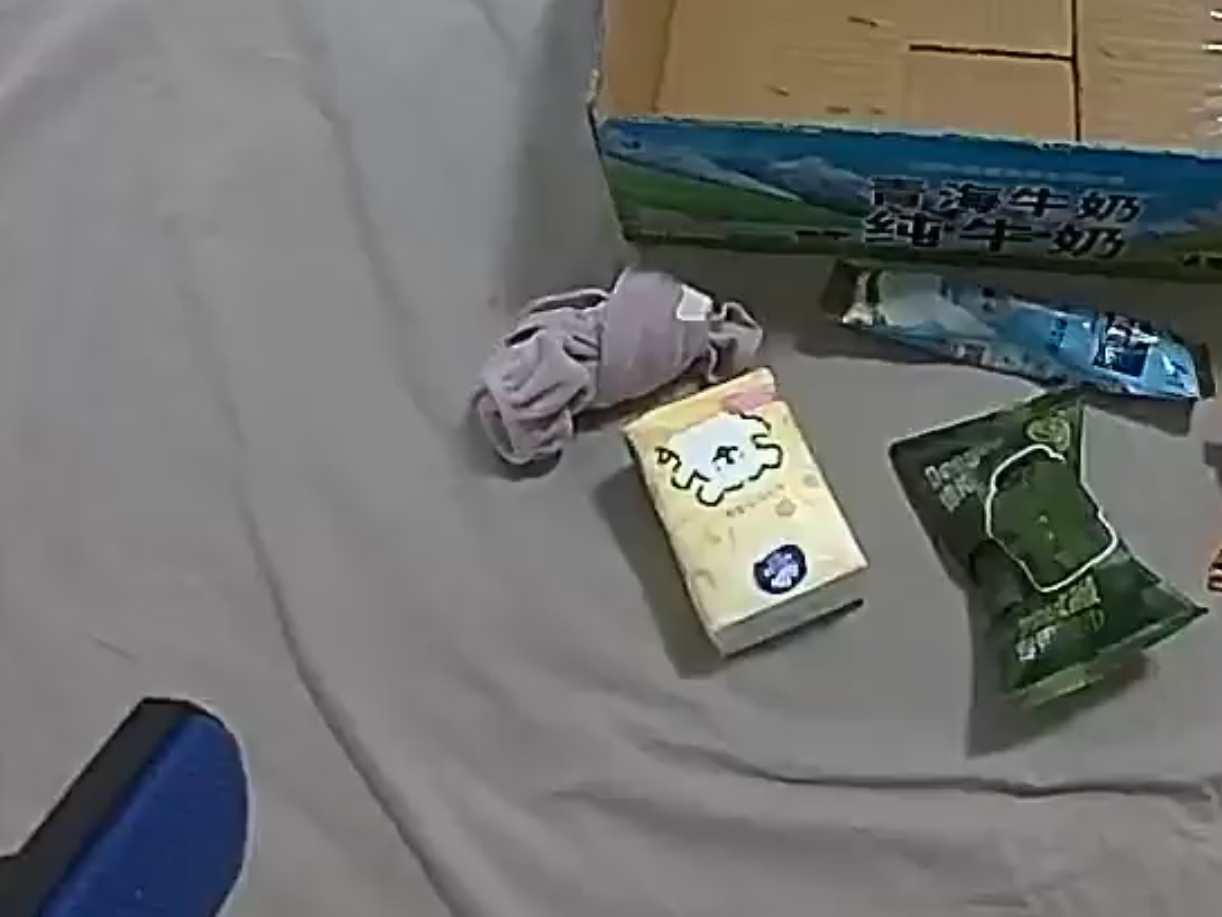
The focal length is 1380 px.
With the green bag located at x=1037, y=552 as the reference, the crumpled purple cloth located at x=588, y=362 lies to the left in the picture.
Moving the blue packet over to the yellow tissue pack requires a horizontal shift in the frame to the left.
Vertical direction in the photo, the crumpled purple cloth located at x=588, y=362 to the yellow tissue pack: down.
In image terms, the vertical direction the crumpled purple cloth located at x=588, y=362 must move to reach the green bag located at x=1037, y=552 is down.
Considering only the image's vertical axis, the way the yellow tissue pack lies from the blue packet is down.
